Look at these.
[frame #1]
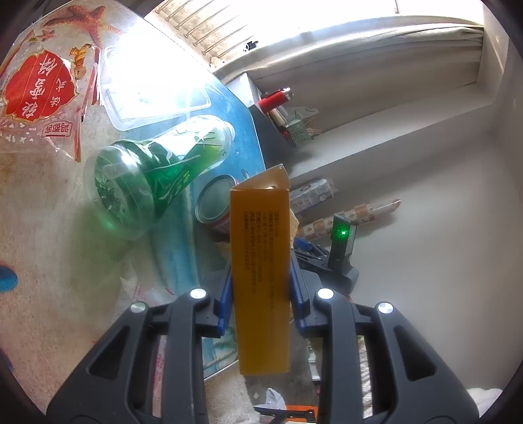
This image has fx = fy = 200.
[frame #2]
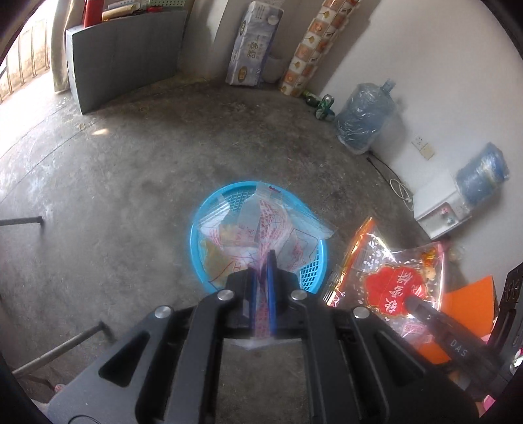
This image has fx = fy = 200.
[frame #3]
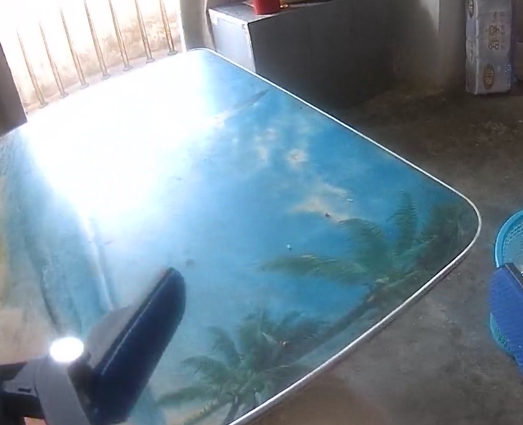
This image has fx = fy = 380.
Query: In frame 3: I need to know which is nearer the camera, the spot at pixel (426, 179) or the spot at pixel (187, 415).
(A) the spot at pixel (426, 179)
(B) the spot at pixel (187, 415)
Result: B
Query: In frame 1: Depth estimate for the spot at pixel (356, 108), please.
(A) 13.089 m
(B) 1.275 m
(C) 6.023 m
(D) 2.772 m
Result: B
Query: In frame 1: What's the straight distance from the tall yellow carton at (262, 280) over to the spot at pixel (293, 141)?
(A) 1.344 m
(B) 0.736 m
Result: A
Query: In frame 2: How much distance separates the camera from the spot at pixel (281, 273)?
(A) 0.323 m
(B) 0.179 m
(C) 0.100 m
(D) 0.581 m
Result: C
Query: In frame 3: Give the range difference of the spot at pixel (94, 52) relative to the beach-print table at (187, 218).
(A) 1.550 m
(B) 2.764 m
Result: A
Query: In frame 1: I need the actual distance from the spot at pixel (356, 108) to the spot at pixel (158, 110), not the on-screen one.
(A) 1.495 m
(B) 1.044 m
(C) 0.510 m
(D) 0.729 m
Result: A
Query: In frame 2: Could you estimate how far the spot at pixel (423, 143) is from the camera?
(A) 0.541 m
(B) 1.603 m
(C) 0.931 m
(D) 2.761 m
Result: C
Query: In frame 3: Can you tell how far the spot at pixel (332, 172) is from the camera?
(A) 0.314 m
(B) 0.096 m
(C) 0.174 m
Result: A
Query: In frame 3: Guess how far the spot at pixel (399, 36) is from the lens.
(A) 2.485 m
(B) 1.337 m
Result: B
